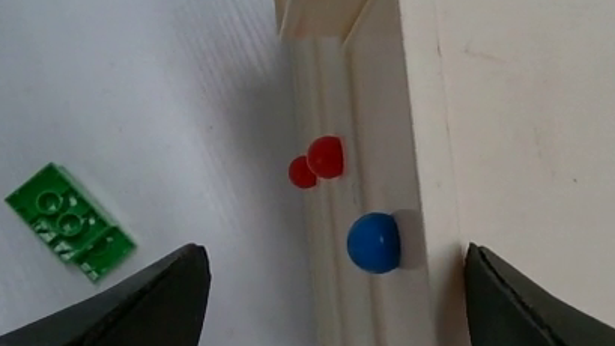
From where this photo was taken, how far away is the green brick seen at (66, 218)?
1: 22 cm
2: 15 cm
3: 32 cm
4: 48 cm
3

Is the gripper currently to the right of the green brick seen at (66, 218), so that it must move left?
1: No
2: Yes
2

